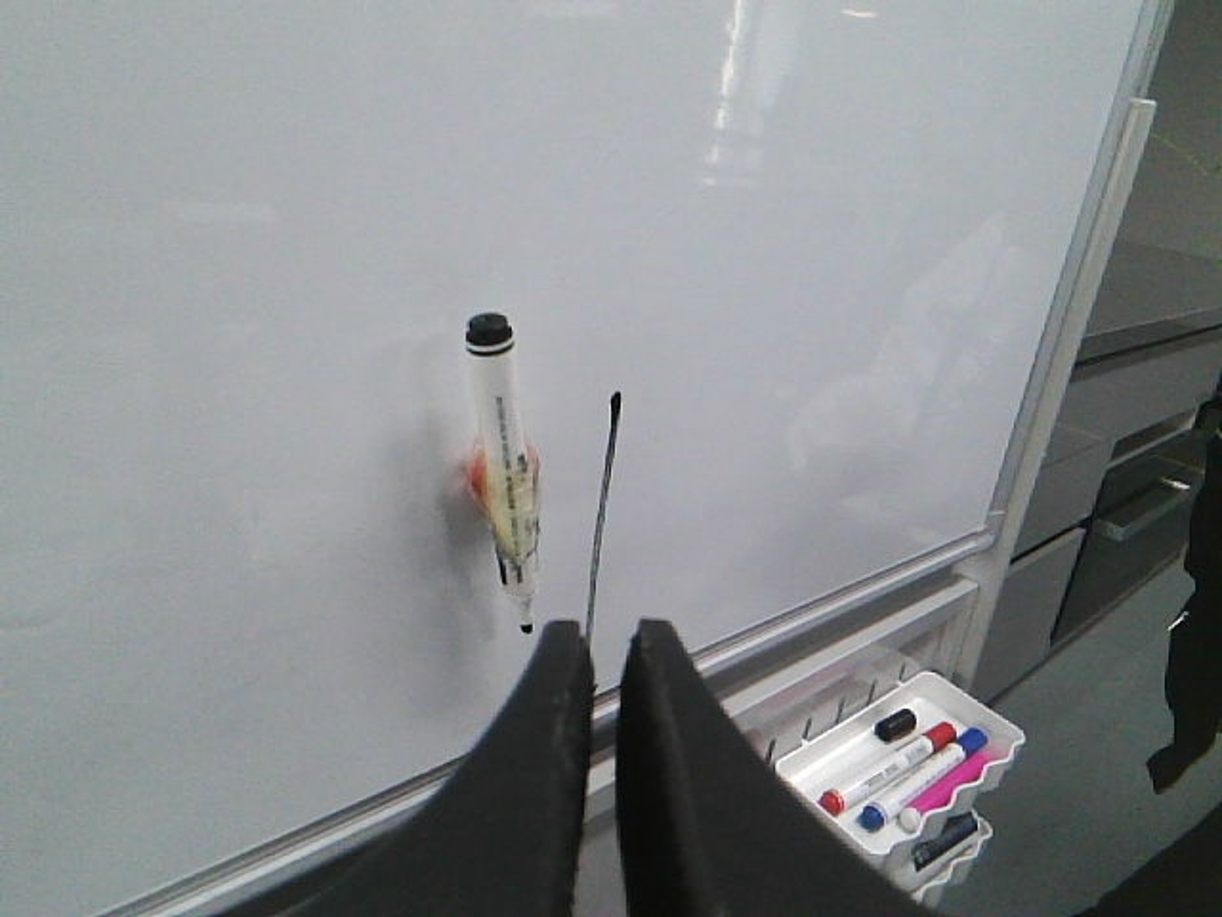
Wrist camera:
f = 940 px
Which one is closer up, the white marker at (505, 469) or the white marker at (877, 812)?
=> The white marker at (505, 469)
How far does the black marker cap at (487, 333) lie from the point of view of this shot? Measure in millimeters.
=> About 293 millimetres
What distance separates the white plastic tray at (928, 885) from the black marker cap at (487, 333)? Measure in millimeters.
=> About 566 millimetres
